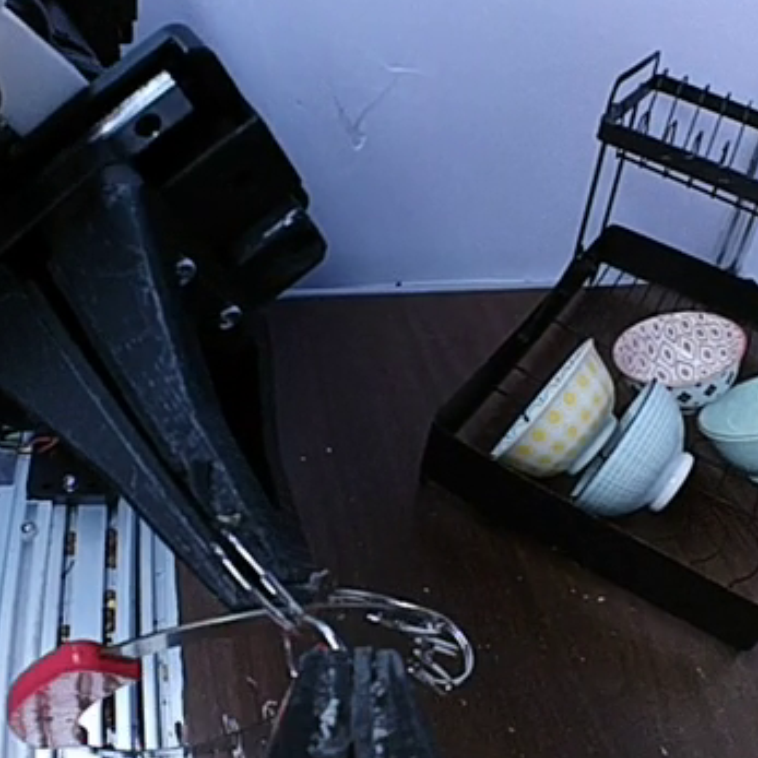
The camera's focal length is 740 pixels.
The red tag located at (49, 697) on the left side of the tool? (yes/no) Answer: yes
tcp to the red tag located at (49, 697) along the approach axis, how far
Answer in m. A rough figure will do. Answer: I'd say 0.01 m.
